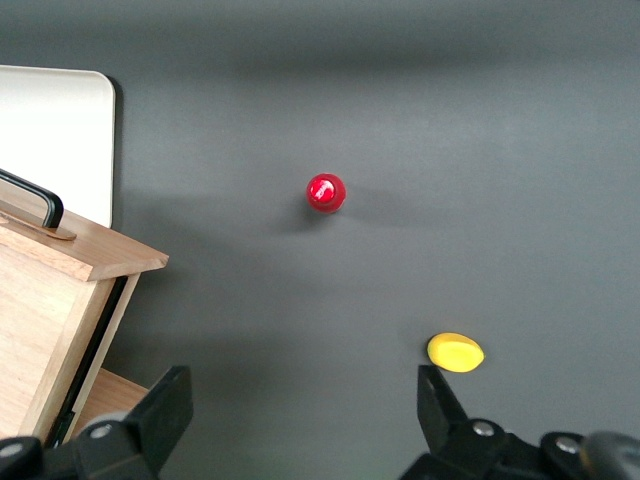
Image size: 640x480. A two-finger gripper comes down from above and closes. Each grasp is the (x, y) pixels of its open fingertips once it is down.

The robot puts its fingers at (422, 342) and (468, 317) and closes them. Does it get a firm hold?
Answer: No

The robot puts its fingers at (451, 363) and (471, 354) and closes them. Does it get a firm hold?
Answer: No

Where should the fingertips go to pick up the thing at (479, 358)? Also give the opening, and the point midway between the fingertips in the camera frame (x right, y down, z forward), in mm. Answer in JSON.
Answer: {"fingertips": [[444, 374], [462, 325]], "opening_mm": 85, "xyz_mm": [208, 177, 620]}

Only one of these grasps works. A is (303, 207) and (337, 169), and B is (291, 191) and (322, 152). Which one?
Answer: A

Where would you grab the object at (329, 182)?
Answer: [[300, 203], [349, 184]]

